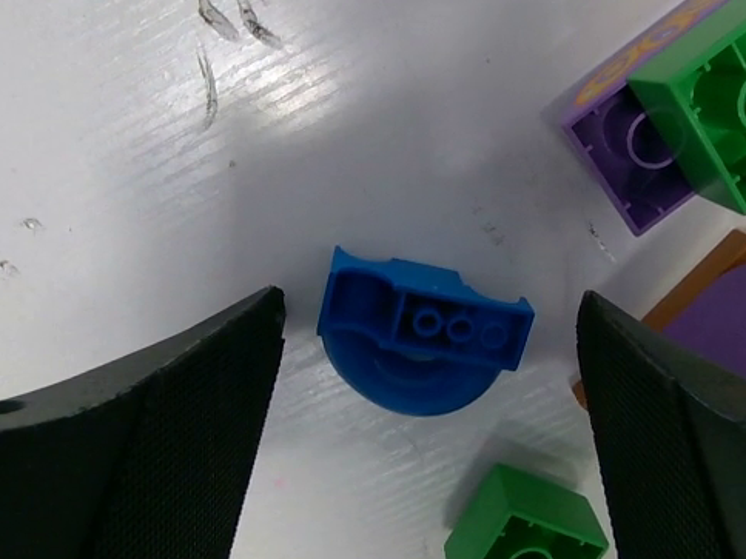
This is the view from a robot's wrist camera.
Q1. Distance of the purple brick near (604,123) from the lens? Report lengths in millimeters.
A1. 128 mm.

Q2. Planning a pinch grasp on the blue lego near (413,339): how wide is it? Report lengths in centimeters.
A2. 4.9 cm.

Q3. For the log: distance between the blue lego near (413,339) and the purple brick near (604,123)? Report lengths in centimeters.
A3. 6.4 cm.

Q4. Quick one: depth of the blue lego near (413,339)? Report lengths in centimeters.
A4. 14.0 cm.

